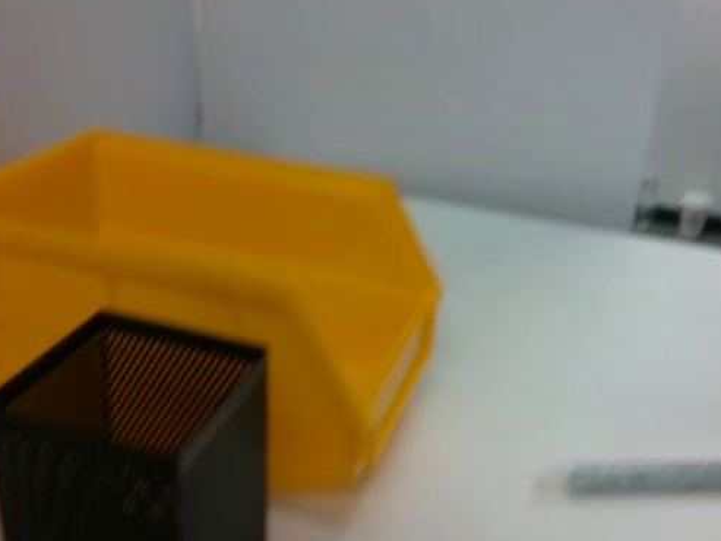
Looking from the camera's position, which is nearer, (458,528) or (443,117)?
(458,528)

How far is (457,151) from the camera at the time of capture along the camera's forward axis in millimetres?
790

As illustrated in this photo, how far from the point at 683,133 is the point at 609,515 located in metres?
2.420

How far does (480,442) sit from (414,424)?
0.115 feet

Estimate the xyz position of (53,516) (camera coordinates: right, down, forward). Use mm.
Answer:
(-101, 81, 292)

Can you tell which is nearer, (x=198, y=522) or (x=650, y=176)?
(x=198, y=522)

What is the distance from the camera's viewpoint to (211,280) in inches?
14.29

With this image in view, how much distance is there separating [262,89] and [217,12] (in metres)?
0.079

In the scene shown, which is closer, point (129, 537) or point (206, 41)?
point (129, 537)

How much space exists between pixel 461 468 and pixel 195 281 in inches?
6.63

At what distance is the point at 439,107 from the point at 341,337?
34.0cm

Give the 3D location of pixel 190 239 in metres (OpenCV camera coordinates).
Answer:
(-0.098, -0.018, 0.510)

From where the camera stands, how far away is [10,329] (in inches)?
16.58

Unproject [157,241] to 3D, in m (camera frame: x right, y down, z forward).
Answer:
(-0.119, -0.017, 0.517)

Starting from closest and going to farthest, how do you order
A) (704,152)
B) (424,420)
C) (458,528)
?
(458,528) → (424,420) → (704,152)

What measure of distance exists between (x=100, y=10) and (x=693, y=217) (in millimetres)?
2473

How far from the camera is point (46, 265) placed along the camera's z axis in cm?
39.2

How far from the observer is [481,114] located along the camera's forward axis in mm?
771

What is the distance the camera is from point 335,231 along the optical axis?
0.481 meters

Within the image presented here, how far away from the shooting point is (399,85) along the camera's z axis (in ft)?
2.556

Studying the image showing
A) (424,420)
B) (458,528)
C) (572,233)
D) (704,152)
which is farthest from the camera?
(704,152)

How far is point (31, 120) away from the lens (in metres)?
0.515

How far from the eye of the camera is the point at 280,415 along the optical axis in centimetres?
38.9
